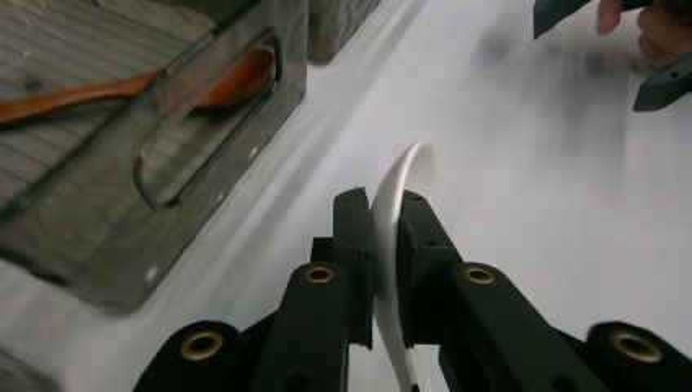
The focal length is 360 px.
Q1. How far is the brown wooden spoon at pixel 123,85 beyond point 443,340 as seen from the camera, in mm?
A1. 110 mm

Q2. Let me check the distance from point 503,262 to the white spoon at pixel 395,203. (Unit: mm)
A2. 101 mm

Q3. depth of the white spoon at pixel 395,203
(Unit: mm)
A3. 93 mm

